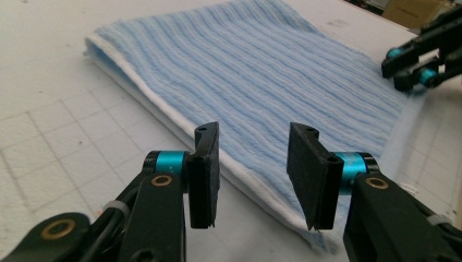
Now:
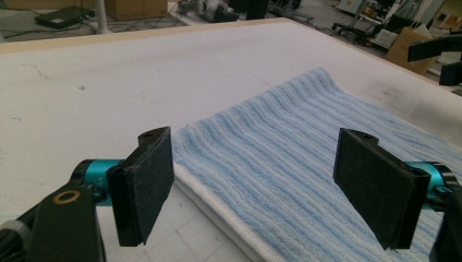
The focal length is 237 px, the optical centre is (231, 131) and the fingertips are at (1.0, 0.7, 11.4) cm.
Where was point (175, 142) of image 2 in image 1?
[113, 33]
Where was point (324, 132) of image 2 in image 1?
[252, 44]
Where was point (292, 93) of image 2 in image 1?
[230, 11]
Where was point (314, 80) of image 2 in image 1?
[257, 4]
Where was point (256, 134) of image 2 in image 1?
[185, 38]
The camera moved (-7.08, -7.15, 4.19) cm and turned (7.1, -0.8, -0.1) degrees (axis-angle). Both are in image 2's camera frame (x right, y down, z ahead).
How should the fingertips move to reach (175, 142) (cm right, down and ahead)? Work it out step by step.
In image 1: (113, 33)
Lens distortion: small
Corrected for the turn = (113, 33) rotated by (-7.1, 0.8, 0.1) degrees = (122, 66)
Disparity in y = 66 − 142 = -76 px
Pixels from centre = 66 − 131 = -65 px
Depth = (focal length × move down − pixels from centre × move ahead) ÷ disparity = (237 × (-7.15) − (-65) × 4.19) ÷ (-76) = (-1694.55 − (-272.35)) ÷ (-76) = -1422.2 ÷ (-76) = 18.7 cm
Right of the camera = (x − centre x) × depth ÷ focal length = (175 − 231) × 18.7 ÷ 237 = -4.4 cm
Down from the camera = (y − centre y) × depth ÷ focal length = (142 − 131) × 18.7 ÷ 237 = 0.9 cm
Offset = (right, down, depth) − fingertips = (-4.4, 0.9, 18.7) − (1.0, 0.7, 11.4) = (-5.4, 0.2, 7.3) cm
Between the fingers? no
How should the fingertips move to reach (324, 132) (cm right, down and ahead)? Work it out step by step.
In image 1: (252, 44)
Lens distortion: small
Corrected for the turn = (252, 44) rotated by (-7.1, 0.8, 0.1) degrees = (255, 76)
Disparity in x = 255 − 324 = -69 px
Pixels from centre = 255 − 231 = 24 px
Depth = (focal length × move right − pixels from centre × move ahead) ÷ disparity = (237 × (-7.08) − 24 × 4.19) ÷ (-69) = (-1677.96 − 100.56) ÷ (-69) = -1778.52 ÷ (-69) = 25.8 cm
Right of the camera = (x − centre x) × depth ÷ focal length = (324 − 231) × 25.8 ÷ 237 = 10.1 cm
Down from the camera = (y − centre y) × depth ÷ focal length = (132 − 131) × 25.8 ÷ 237 = 0.1 cm
Offset = (right, down, depth) − fingertips = (10.1, 0.1, 25.8) − (1.0, 0.7, 11.4) = (9.1, -0.6, 14.4) cm
Between the fingers? no
